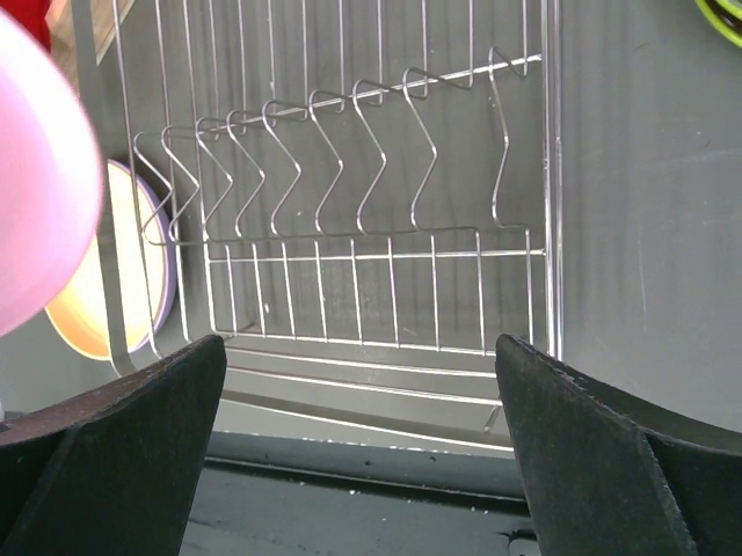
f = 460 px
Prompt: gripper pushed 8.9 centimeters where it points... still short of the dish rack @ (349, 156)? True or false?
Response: True

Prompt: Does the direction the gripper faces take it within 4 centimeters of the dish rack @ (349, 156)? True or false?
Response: False

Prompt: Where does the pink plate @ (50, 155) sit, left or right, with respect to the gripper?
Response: The answer is left.

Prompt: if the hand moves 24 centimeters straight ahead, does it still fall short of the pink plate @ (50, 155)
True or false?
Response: False

